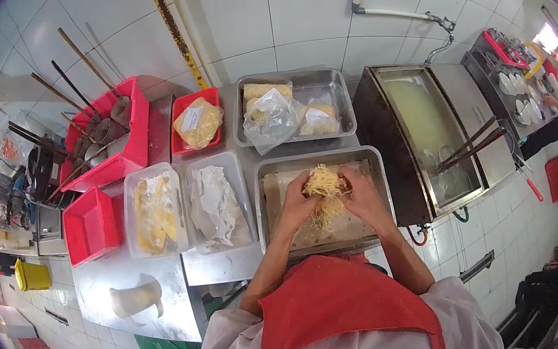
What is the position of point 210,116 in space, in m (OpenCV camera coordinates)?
(-0.203, -0.170, 0.602)

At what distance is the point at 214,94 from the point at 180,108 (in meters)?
0.13

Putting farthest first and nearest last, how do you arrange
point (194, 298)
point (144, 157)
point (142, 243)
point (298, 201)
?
point (144, 157) → point (194, 298) → point (142, 243) → point (298, 201)

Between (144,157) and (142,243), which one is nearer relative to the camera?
(142,243)

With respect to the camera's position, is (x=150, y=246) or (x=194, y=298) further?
(x=194, y=298)

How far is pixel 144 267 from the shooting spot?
55.0cm

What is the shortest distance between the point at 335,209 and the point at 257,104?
0.38 m

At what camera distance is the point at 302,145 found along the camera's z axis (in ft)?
2.04

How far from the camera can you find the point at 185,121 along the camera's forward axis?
0.63m

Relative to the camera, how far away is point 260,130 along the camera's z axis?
0.58 m

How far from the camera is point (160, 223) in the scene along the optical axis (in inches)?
20.16

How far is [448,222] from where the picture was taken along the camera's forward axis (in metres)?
1.19

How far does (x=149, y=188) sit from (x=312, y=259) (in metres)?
0.48

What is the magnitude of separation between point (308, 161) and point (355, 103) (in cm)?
50.8

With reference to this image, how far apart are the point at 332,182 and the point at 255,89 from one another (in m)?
0.41

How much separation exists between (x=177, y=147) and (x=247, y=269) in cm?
43.9

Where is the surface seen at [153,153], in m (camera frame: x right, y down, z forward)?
(-0.445, -0.072, 0.670)

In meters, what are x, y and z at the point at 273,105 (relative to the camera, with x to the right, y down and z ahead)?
(-0.015, -0.183, 0.553)

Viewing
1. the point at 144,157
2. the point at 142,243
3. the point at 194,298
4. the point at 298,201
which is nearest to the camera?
the point at 298,201

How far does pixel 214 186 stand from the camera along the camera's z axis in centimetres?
51.2

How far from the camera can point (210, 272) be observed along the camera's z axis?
0.55 m

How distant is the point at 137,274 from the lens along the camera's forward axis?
0.54 m
